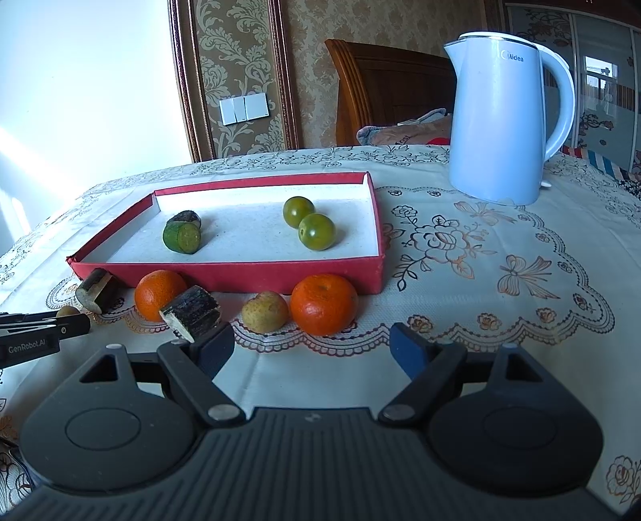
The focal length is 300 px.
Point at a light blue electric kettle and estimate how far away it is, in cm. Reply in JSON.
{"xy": [499, 149], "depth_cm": 31.4}
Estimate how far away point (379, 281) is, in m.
0.213
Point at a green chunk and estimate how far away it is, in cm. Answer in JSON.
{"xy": [181, 237], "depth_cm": 28.3}
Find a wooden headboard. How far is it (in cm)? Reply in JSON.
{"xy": [386, 85], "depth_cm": 118.2}
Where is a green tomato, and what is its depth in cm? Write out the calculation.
Location: (317, 230)
Edge pixels: (298, 231), (335, 231)
Span in pixels = 335 - 298 = 37 px
Real span ≈ 3.3 cm
Distance = focal length · real span / span in pixels = 300 · 3.3 / 37 = 26.8 cm
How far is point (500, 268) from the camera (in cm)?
22.7
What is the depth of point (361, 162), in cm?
51.0
